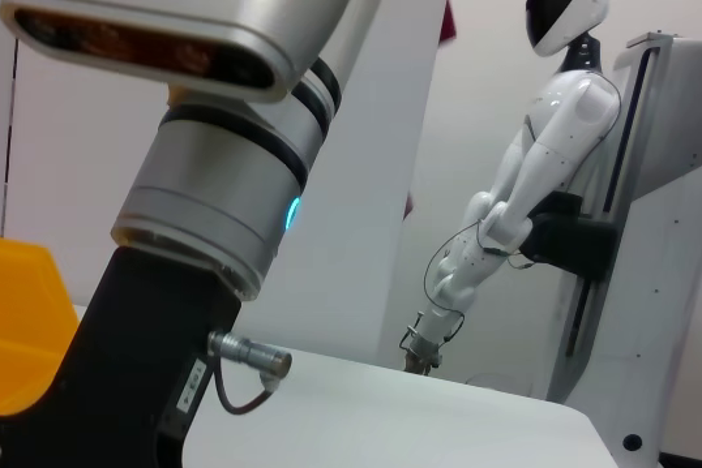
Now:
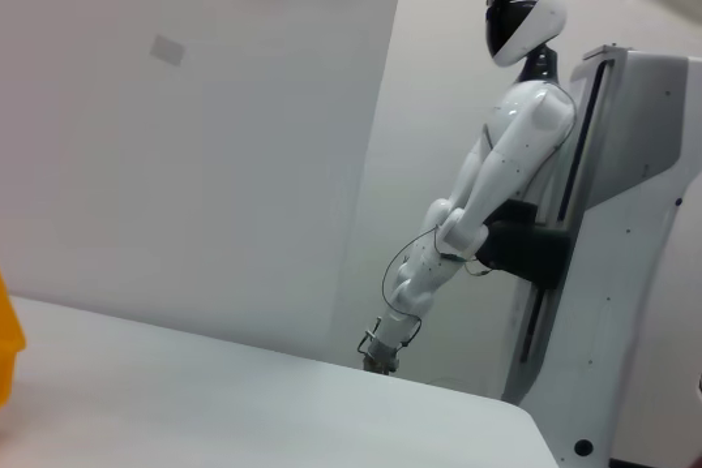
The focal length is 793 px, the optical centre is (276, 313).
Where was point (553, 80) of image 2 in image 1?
[597, 69]
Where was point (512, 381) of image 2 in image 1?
[557, 376]
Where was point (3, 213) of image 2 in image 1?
[56, 222]
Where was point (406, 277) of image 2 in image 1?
[448, 271]
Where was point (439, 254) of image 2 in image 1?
[481, 249]
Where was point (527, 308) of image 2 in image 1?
[573, 301]
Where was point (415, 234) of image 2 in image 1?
[457, 228]
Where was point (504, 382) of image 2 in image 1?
[549, 377]
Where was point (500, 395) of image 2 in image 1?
[547, 391]
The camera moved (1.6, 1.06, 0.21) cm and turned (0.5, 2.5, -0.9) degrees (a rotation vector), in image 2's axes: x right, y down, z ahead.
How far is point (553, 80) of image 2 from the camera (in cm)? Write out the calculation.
Match in image 1: (597, 69)
Lens distortion: small
With the camera's turn undone = (597, 69) rotated by (-0.5, -2.5, 0.9) degrees = (560, 85)
Parallax in x = 560 - 553 = 7 px, too small to triangulate
Estimated depth ≈ 196.2 cm
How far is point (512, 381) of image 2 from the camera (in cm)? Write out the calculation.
Match in image 1: (557, 376)
Lens distortion: small
With the camera's turn undone = (557, 376) rotated by (-0.5, -2.5, 0.9) degrees = (518, 386)
Parallax in x = 518 - 512 = 6 px, too small to triangulate
Estimated depth ≈ 204.0 cm
